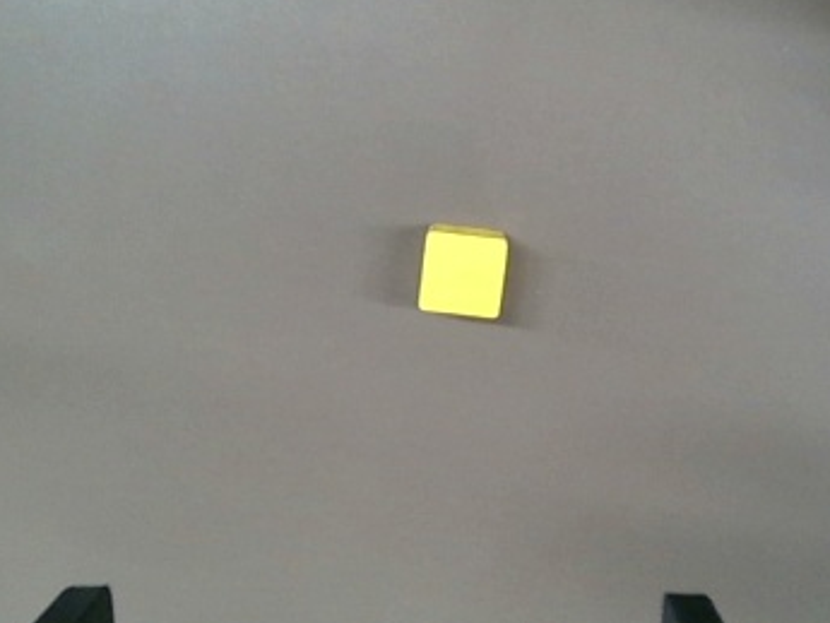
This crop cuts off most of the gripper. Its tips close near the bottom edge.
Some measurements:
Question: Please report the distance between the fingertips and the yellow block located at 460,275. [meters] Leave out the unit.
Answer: 0.42

